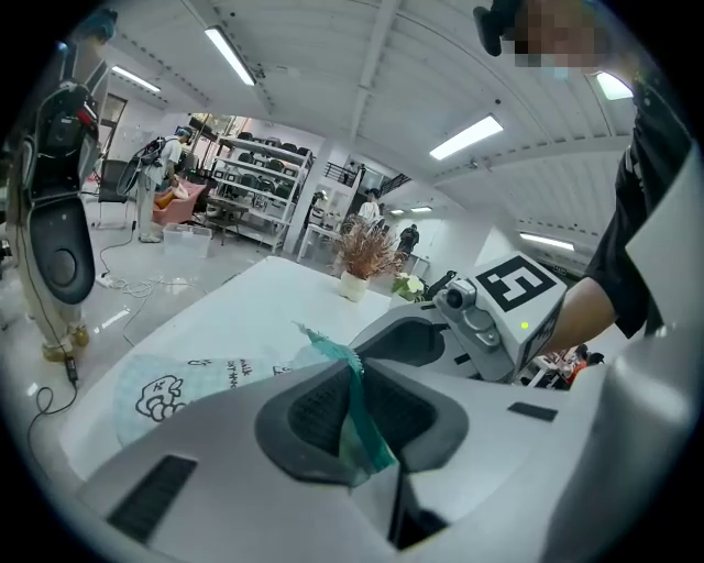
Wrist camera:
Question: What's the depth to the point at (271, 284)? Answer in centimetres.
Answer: roughly 41.0 centimetres

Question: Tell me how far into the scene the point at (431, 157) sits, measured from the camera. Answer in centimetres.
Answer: roughly 251.0 centimetres

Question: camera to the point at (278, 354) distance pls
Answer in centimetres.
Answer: roughly 22.8 centimetres

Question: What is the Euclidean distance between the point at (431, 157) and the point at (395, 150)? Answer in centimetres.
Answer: roughly 75.2 centimetres

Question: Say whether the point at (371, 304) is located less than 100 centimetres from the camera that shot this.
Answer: yes

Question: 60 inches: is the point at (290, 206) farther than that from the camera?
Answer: yes

